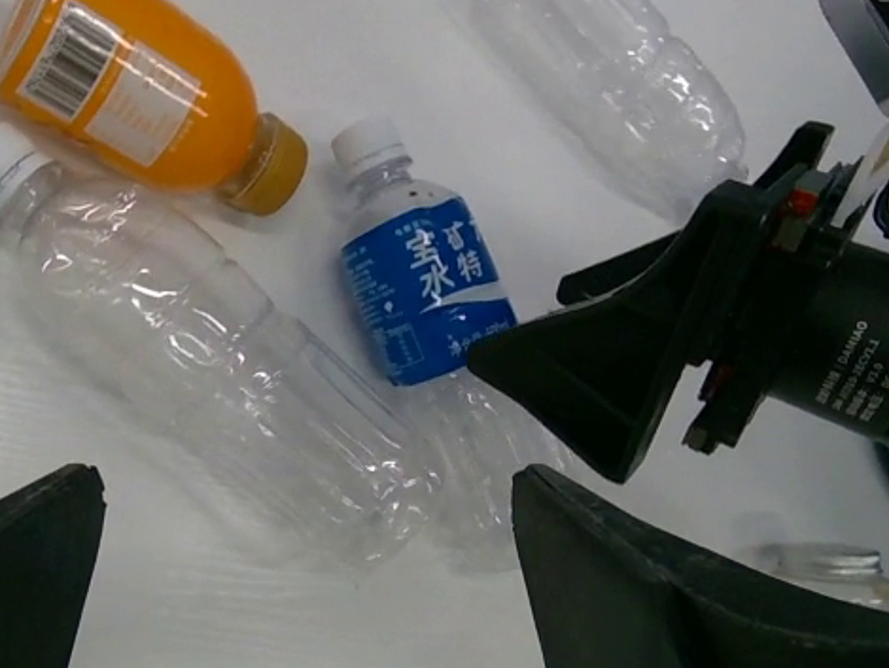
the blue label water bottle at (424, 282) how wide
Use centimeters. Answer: 5.7 cm
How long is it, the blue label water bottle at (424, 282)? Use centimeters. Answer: 11.2 cm
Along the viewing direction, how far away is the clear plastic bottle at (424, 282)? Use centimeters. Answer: 29.9 cm
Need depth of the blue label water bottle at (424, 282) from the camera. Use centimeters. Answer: 29.9 cm
